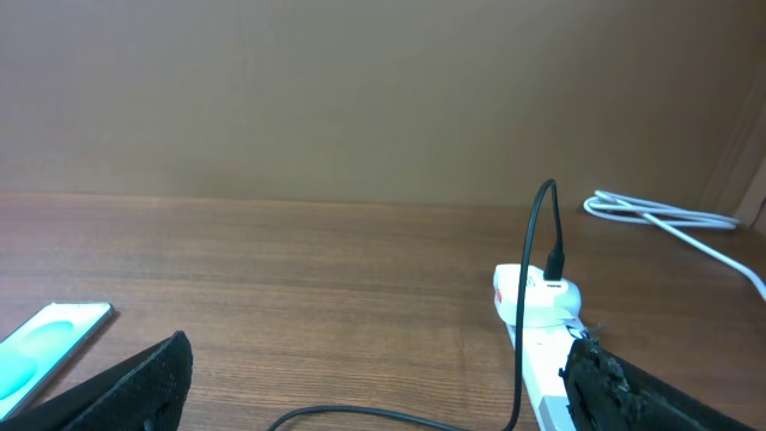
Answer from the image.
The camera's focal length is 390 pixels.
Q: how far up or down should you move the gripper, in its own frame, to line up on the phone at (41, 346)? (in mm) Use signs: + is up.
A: -170
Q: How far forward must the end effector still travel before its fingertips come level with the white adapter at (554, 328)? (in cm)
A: 19.3
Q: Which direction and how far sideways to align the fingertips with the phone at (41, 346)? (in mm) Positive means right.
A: -292
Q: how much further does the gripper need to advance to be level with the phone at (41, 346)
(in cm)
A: 18.0
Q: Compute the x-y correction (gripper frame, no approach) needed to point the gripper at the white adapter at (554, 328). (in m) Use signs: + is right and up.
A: (0.151, -0.158)
